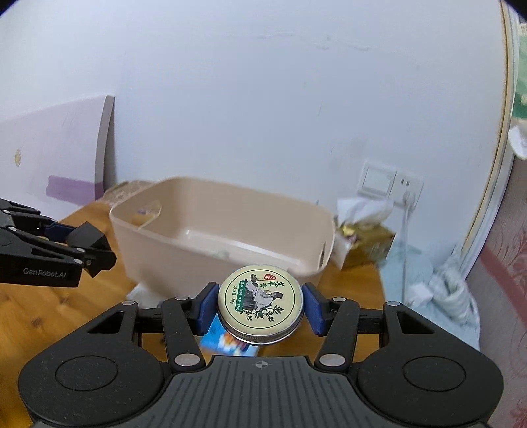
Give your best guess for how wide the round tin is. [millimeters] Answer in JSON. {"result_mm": 45}
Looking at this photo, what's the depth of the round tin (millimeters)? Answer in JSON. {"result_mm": 127}
